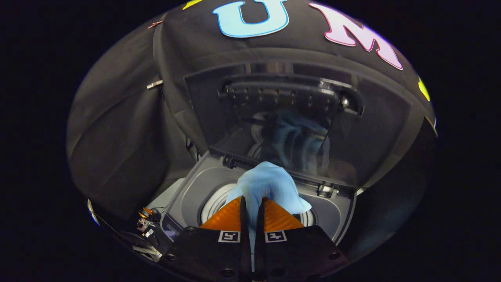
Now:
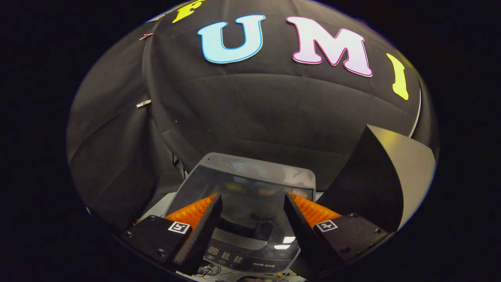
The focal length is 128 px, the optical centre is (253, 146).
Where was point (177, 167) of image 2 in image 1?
[191, 151]
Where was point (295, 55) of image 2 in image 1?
[327, 34]
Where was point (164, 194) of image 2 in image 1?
[175, 180]
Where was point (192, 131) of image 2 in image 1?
[208, 112]
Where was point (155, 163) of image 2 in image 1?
[167, 147]
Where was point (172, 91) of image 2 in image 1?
[186, 69]
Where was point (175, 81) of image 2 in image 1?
[189, 58]
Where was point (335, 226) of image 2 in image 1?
on the gripper
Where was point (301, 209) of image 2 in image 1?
on the gripper
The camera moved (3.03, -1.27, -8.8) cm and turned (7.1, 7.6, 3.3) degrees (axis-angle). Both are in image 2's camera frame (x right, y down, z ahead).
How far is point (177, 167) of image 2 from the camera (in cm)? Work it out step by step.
Match in image 1: (191, 151)
Lens distortion: too large to triangulate
Depth by eye: about 110.5 cm
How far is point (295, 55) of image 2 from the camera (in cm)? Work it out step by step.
Match in image 1: (327, 34)
Lens distortion: too large to triangulate
Depth by eye: about 35.1 cm
